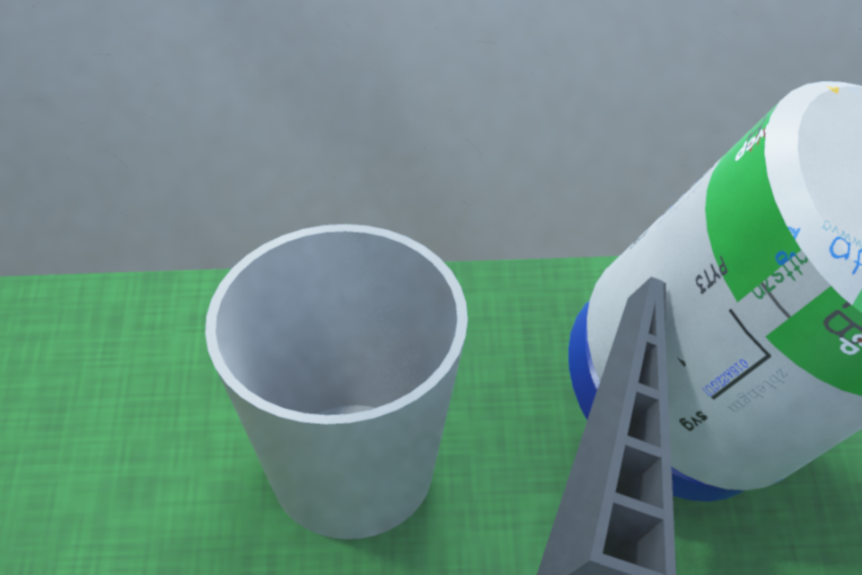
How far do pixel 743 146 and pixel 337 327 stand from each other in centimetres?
15.8

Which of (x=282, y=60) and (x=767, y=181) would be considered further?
(x=282, y=60)

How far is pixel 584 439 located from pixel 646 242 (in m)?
0.078

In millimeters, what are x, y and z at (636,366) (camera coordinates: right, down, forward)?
(55, 21, 384)

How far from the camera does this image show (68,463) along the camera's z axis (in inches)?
19.76

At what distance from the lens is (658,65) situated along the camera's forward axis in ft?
2.670

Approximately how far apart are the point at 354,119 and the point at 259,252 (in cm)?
39.2

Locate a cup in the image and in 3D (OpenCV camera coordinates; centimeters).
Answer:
[341,357], at (-3.1, 2.4, 49.6)

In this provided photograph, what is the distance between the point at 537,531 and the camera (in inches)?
18.89

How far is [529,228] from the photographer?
91.1cm

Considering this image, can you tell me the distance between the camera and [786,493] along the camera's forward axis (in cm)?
48.8

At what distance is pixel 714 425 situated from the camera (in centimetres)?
41.7

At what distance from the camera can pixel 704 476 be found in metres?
0.437

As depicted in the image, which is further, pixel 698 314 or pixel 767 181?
pixel 698 314

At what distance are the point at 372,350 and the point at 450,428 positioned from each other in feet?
0.139

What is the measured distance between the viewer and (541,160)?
867mm

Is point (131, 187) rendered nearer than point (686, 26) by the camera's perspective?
No

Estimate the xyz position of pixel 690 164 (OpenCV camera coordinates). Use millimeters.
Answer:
(159, -75, 873)
